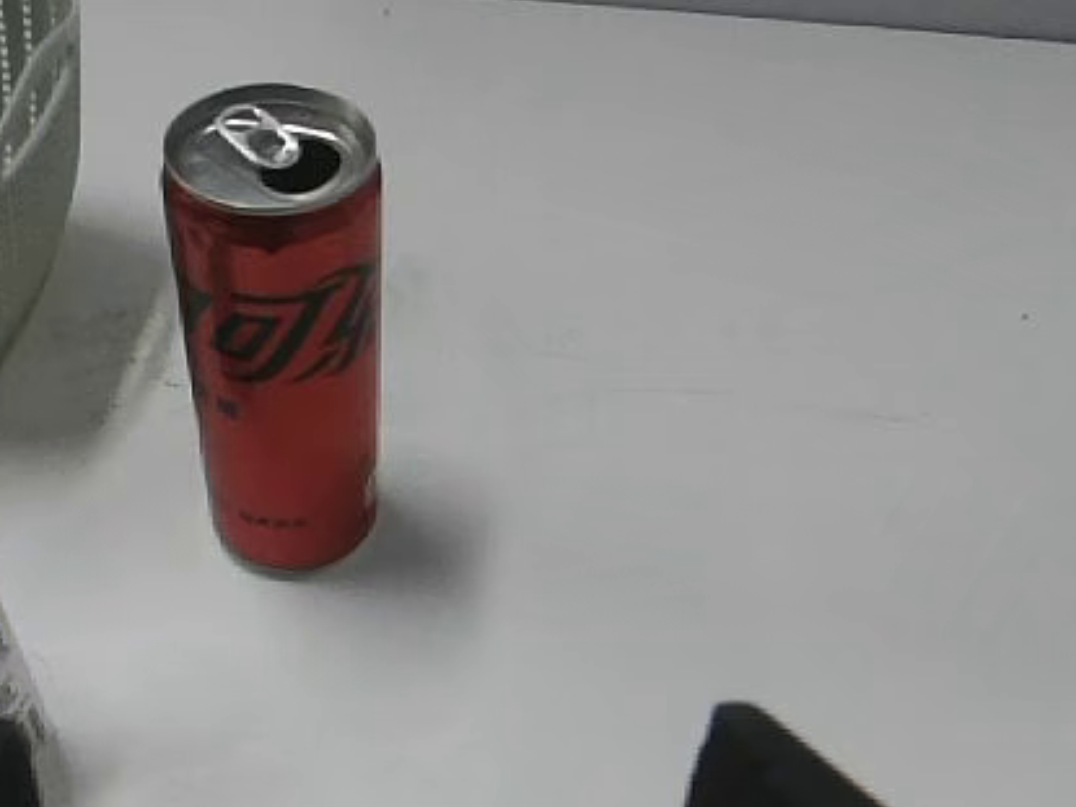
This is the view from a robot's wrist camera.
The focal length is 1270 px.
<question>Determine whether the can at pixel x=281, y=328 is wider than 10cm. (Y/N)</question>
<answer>N</answer>
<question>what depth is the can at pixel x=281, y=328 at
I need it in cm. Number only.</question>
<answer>31.9</answer>
